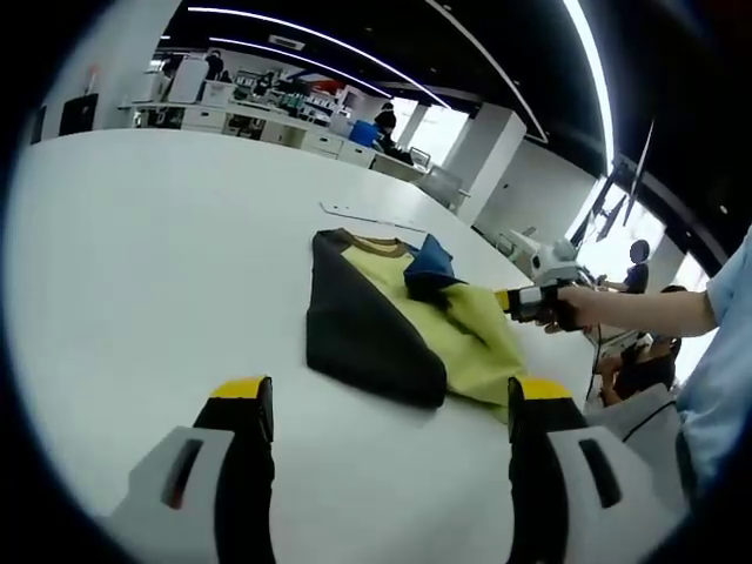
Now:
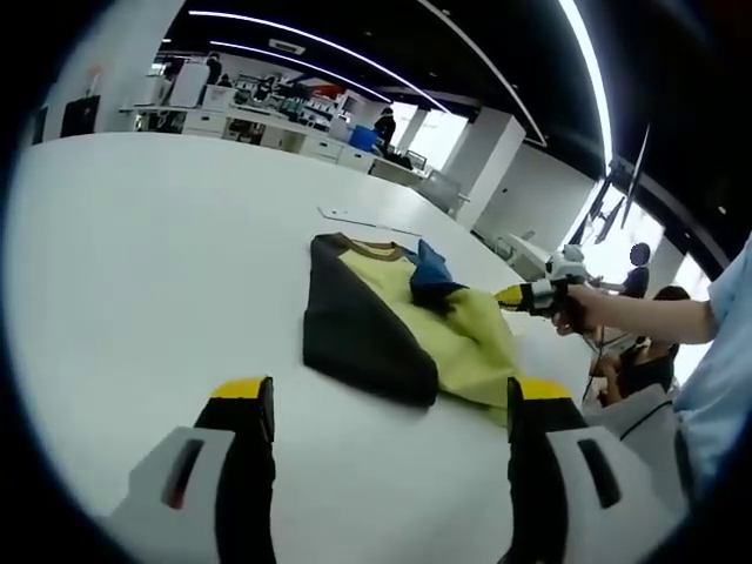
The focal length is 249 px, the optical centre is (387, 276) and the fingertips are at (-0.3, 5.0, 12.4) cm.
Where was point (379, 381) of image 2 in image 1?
[384, 382]
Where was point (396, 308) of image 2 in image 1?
[401, 306]
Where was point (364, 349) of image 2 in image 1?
[370, 349]
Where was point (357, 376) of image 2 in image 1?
[362, 377]
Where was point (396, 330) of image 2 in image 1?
[402, 329]
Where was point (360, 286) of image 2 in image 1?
[363, 283]
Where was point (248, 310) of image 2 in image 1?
[248, 309]
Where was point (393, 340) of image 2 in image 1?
[398, 339]
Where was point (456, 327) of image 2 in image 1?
[458, 324]
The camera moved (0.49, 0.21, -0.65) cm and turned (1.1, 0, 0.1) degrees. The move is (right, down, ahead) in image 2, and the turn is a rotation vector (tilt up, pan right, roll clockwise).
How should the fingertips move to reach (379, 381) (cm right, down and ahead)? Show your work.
In image 1: (384, 382)
Lens distortion: small
With the camera's turn undone = (384, 382) rotated by (-1.1, 0, -0.1) degrees = (384, 388)
Shift in y = 388 - 381 = 7 px, too small to triangulate
Depth ≈ 20.3 cm
Right of the camera ≈ -0.7 cm
Down from the camera ≈ 9.2 cm
From the fingertips = (right, down, depth) - fingertips = (-0.7, 9.2, 20.3) - (-0.3, 5.0, 12.4) = (-0.4, 4.2, 7.9) cm
Between the fingers? no
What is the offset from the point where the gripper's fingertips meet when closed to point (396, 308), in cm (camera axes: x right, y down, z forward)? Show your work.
In image 1: (401, 306)
Lens distortion: small
With the camera's turn undone = (401, 306) rotated by (-1.1, 0, -0.1) degrees = (401, 311)
Shift in x = 401 - 396 = 5 px, too small to triangulate
Depth ≈ 31.7 cm
Right of the camera = (x - centre x) × depth / focal length = (396 - 387) × 31.7 / 249 = 1.1 cm
Down from the camera = (y - centre y) × depth / focal length = (308 - 276) × 31.7 / 249 = 4.1 cm
From the fingertips = (right, down, depth) - fingertips = (1.1, 4.1, 31.7) - (-0.3, 5.0, 12.4) = (1.4, -0.9, 19.3) cm
Between the fingers? no
